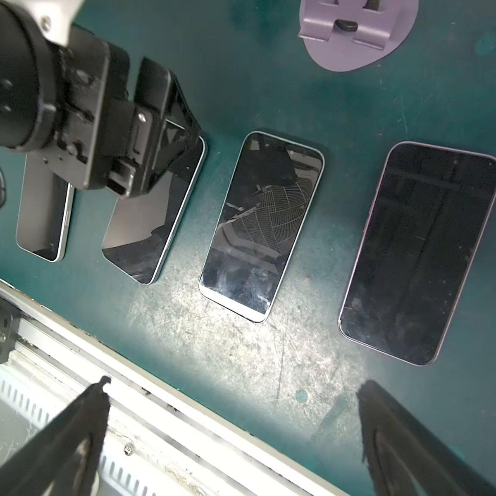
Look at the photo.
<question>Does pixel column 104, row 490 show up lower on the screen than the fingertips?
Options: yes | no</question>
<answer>yes</answer>
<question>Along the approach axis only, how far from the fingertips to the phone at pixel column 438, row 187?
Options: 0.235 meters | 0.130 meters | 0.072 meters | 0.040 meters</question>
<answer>0.130 meters</answer>
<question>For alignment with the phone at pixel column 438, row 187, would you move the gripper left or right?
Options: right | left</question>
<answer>right</answer>
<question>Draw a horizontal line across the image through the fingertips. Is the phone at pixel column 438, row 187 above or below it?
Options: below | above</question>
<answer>above</answer>
